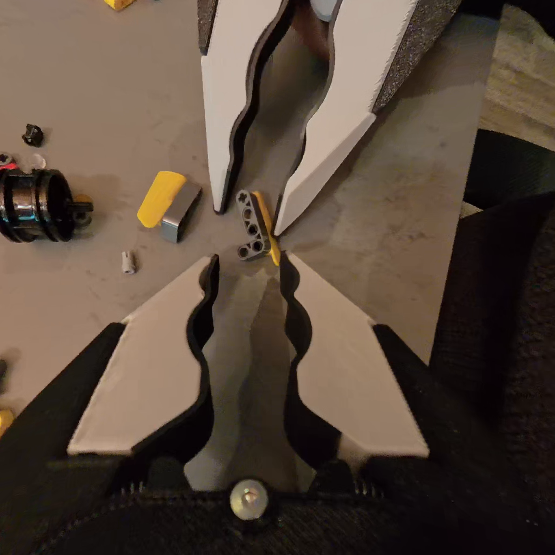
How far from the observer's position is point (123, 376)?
0.074 metres

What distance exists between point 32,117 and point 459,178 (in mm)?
242

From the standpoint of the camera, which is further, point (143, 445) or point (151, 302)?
point (151, 302)

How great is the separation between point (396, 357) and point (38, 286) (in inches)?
5.82

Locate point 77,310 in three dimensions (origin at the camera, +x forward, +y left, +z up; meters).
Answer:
(0.139, 0.090, -0.015)

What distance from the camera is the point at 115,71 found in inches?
7.22

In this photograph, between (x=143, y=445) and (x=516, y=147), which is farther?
(x=516, y=147)

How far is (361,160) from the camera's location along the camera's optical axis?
7.90 inches

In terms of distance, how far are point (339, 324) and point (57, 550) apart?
77 millimetres

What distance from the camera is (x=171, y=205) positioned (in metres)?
0.152

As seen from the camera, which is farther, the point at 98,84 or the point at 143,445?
the point at 98,84

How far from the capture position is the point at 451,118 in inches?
8.96

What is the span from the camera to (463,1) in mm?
261

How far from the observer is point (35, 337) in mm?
131

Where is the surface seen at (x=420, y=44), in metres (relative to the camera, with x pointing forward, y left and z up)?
(0.124, -0.049, 0.081)

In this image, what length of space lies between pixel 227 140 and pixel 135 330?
0.096 metres

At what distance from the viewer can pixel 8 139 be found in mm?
157

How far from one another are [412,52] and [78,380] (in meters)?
0.150

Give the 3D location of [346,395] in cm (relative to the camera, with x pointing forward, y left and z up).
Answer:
(7.4, -1.5, -2.7)

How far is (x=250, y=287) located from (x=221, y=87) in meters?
0.088

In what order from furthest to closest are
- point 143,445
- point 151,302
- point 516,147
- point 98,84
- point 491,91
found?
point 491,91
point 516,147
point 98,84
point 151,302
point 143,445

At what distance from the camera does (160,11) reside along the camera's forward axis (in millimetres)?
204

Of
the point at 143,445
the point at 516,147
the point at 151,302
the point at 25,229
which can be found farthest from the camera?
the point at 516,147
